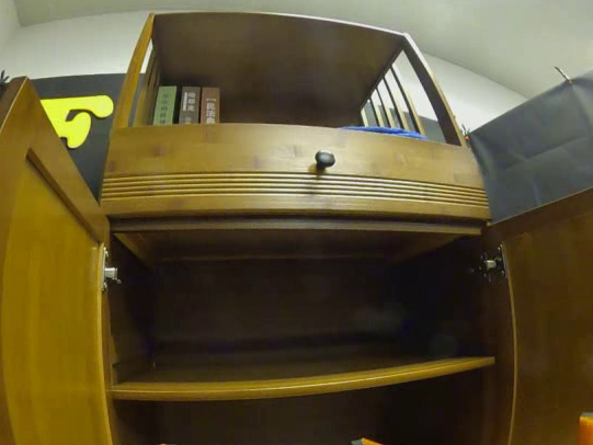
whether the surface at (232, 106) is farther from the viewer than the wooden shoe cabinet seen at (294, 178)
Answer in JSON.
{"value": true}
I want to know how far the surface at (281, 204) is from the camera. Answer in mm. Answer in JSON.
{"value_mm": 433}
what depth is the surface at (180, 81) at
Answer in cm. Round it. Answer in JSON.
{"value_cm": 85}
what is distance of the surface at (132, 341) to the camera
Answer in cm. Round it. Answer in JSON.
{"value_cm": 45}
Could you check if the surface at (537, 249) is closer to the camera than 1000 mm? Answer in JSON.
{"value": true}
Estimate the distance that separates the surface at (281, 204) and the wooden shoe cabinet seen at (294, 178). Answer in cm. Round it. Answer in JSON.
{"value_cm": 5}
